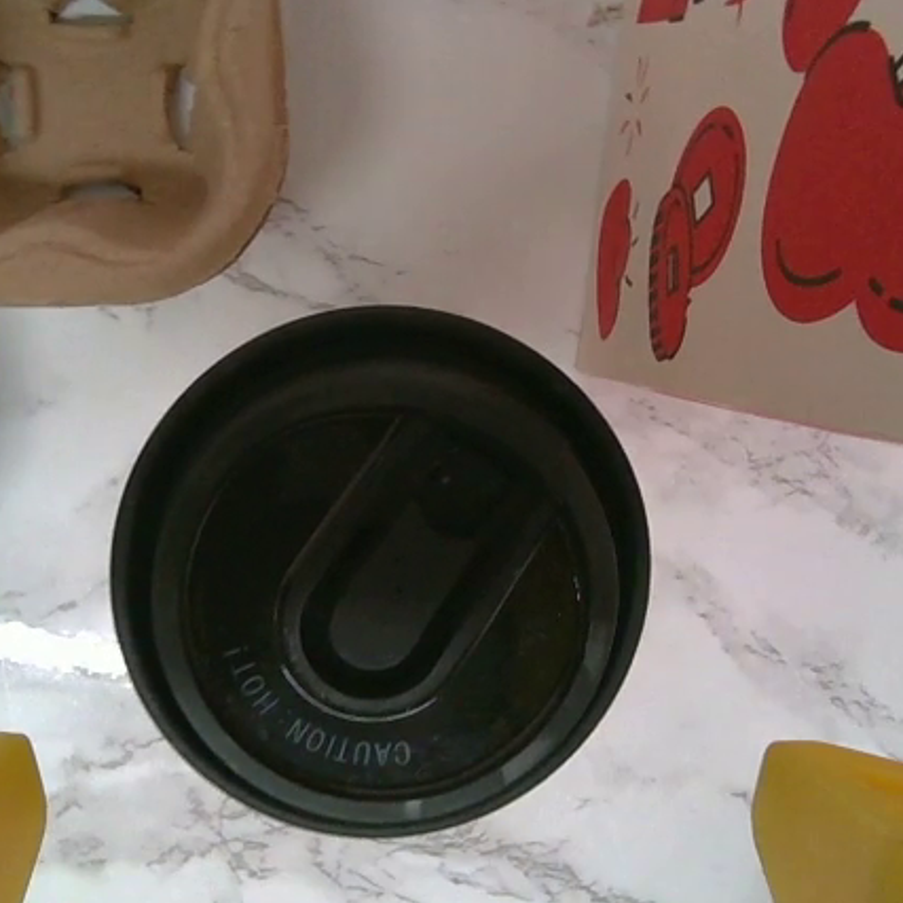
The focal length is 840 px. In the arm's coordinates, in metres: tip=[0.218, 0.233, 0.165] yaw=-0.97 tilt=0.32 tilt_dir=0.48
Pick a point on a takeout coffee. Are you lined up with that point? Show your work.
Takeout coffee: at (379, 569)
Spot straight below the gripper: (393, 677)
Offset right in the picture ≈ -0.002 m
Offset up in the picture ≈ 0.017 m
Picture right, in the arm's axes = (cos(yaw), sin(yaw)) = (cos(-0.97), sin(-0.97)) = (0.565, -0.825)
Picture up, in the arm's axes = (-sin(yaw), cos(yaw)) = (0.825, 0.565)
Move = offset right × picture right + offset up × picture up = -0.002 × (0.565, -0.825) + 0.017 × (0.825, 0.565) = (0.013, 0.011) m
New position = tip + move = (0.218, 0.233) + (0.013, 0.011) = (0.231, 0.244) m
Length of the move = √(0.013² + 0.011²) = 0.017 m
Lined up (within 0.02 m)? 0.017 < 0.02, so yes
